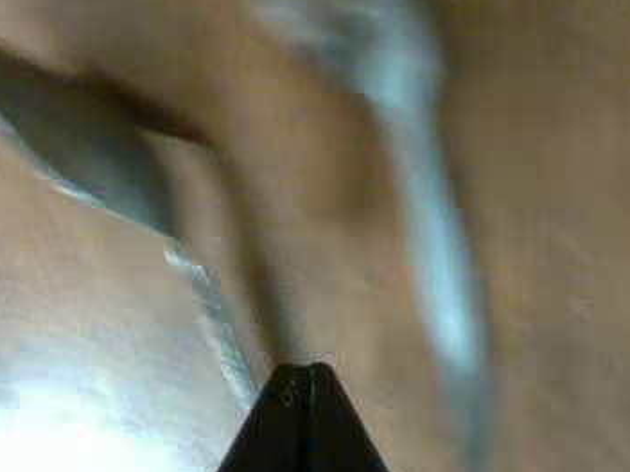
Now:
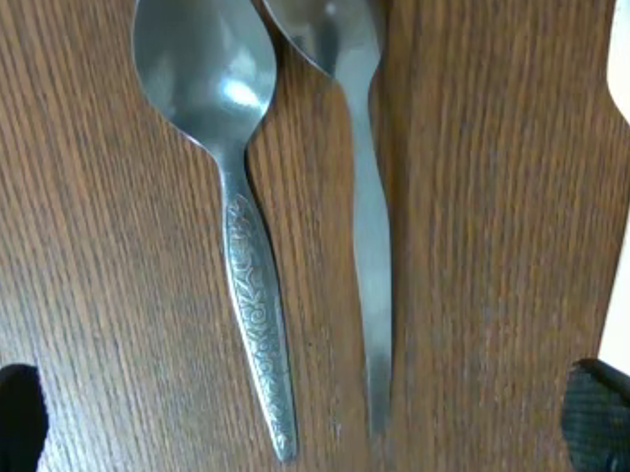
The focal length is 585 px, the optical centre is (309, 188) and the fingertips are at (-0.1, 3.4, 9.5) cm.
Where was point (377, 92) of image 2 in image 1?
[433, 104]
